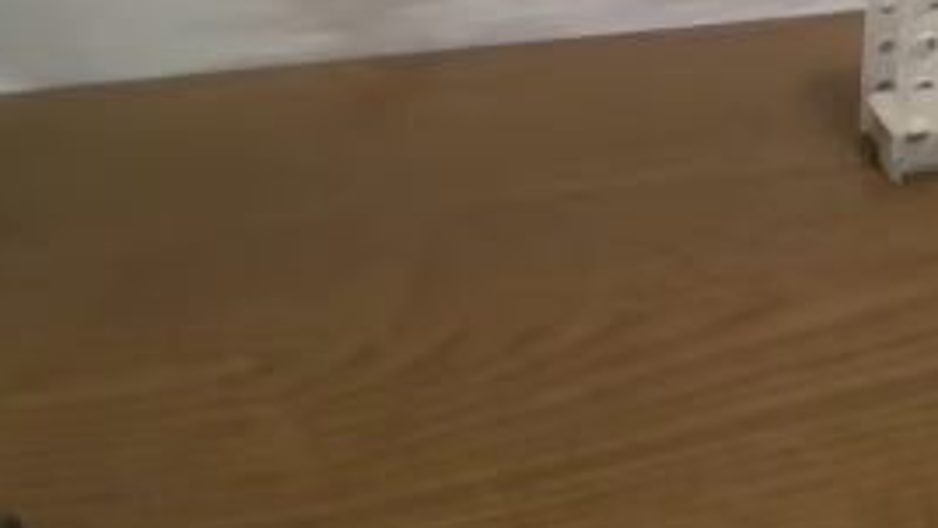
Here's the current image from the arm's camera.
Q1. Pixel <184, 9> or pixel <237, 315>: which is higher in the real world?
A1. pixel <184, 9>

